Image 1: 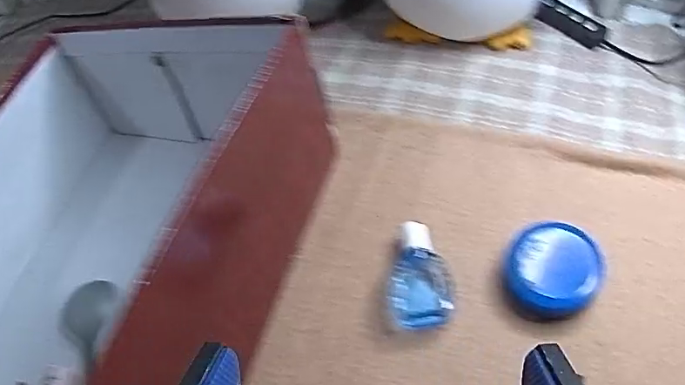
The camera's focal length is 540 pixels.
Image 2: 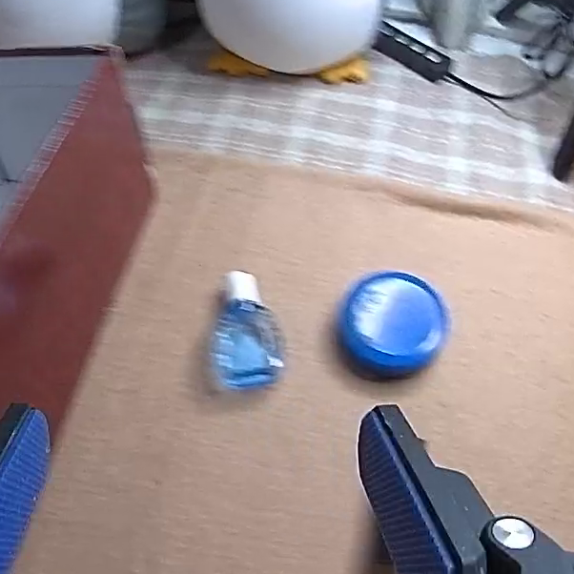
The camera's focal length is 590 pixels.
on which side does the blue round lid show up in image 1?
right
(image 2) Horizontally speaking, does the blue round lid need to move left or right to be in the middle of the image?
left
